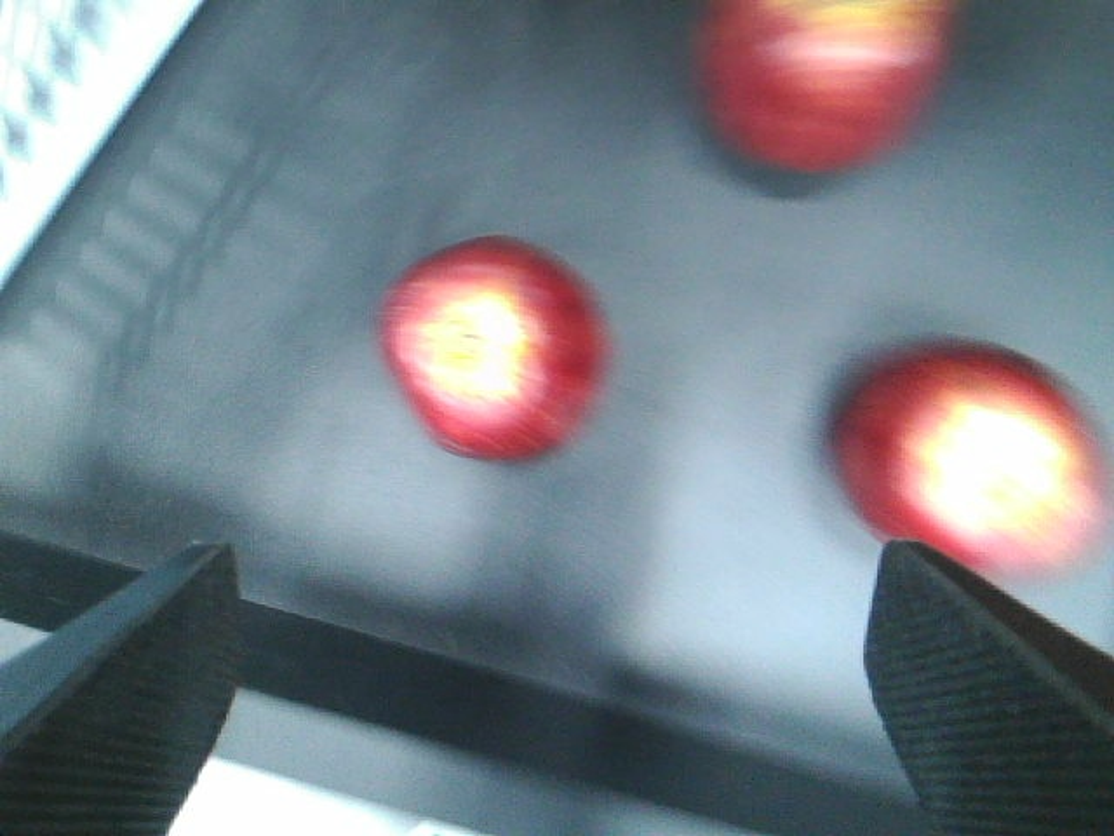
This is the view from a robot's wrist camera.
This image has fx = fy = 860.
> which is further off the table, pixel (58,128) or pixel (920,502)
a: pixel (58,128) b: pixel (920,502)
b
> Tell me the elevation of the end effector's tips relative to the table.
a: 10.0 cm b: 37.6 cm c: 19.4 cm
c
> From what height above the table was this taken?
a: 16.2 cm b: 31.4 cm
b
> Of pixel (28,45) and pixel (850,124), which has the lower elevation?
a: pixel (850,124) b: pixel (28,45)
a
